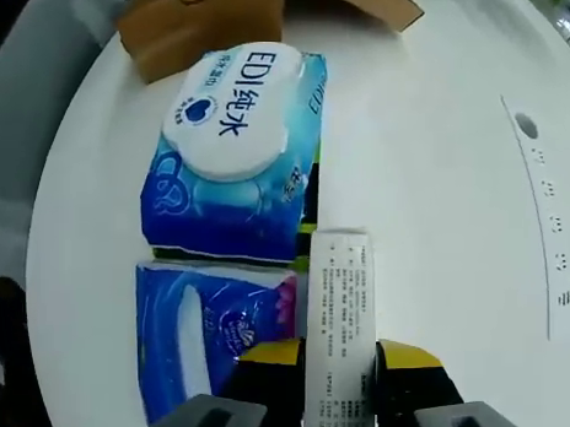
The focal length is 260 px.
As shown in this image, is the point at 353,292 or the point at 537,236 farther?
the point at 537,236

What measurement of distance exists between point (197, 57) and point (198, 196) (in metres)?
0.183

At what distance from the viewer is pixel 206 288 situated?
11.2 cm

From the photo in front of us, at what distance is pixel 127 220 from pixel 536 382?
0.404 m

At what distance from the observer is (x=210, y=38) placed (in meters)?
0.201

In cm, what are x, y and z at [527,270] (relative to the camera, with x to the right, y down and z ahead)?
(21.5, 5.2, 15.4)

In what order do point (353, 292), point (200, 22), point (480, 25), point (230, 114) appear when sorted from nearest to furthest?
point (353, 292)
point (230, 114)
point (200, 22)
point (480, 25)

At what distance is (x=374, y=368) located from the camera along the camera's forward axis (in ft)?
0.265

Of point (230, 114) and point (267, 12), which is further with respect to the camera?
point (267, 12)

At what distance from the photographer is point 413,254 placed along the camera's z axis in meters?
0.167

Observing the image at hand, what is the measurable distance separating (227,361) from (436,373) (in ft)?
0.281

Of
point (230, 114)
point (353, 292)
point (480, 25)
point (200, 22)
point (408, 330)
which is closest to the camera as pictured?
point (353, 292)

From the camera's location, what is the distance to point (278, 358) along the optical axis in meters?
0.084

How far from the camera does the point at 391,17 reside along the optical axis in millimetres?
202

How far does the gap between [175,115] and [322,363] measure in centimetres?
13.9

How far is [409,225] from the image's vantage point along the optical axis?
17.3 cm

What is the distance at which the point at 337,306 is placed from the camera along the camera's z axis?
0.302 feet

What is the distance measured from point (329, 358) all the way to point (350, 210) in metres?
0.115

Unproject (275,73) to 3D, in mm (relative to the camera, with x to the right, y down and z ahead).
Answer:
(-9, -84, 140)

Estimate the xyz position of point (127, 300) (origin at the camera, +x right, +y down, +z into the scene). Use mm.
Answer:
(-127, 64, 168)

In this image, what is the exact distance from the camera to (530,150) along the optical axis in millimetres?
189

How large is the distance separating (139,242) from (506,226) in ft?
1.013
